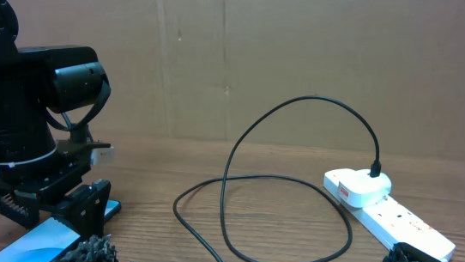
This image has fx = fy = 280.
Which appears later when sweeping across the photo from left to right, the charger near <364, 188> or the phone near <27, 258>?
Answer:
The charger.
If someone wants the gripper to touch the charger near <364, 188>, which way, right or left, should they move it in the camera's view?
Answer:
Right.
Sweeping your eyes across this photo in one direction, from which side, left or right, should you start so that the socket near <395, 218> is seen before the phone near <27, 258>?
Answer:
Right.
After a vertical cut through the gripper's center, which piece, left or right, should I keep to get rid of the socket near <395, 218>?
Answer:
Left.
